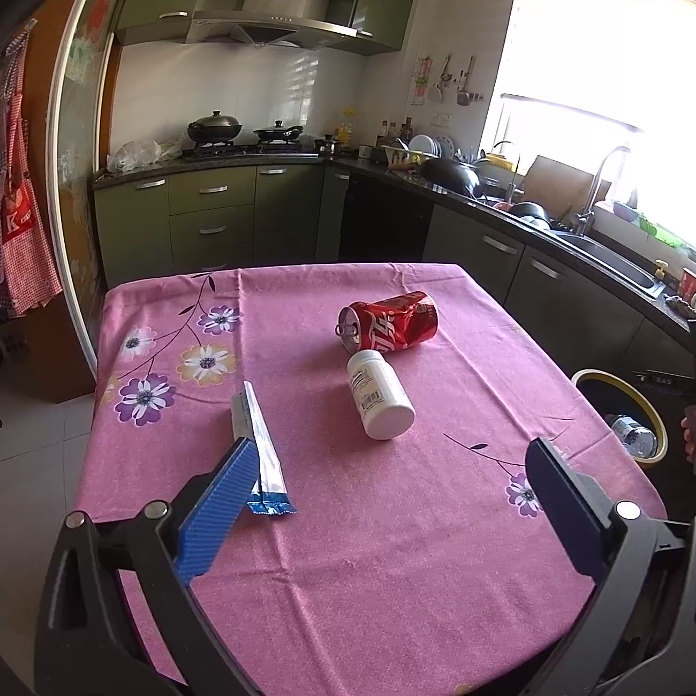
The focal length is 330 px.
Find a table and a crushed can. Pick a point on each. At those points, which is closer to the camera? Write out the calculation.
Table: pixel (447, 561), depth ≈ 20.6 cm
Crushed can: pixel (388, 323), depth ≈ 35.4 cm
Compare the depths: 20.6 < 35.4
Closer to the camera: table
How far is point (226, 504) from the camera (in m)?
0.082
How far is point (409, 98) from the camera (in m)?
1.583
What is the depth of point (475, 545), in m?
0.219
